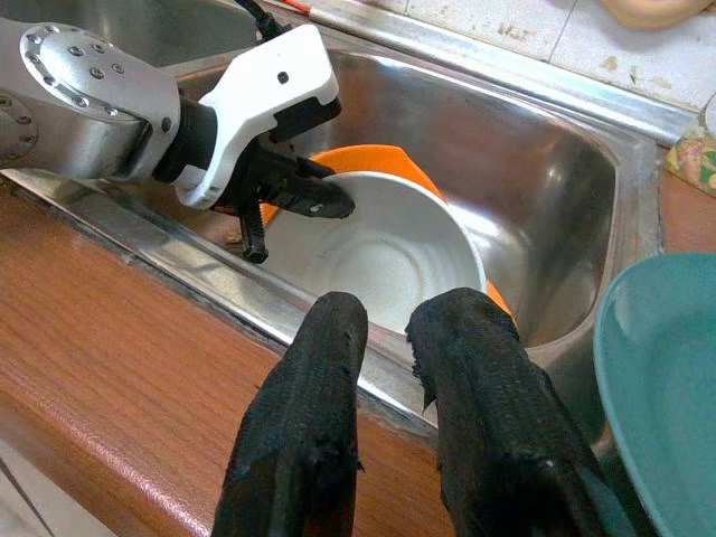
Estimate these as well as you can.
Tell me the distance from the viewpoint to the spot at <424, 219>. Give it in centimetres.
The depth is 31.3 cm.
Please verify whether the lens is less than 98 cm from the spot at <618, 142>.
Yes
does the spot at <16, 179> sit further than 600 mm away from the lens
No
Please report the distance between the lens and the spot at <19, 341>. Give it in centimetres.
That's 16.6 cm.
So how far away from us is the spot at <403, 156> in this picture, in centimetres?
I'd say 44.5 cm.
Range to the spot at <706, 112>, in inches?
14.7 in.
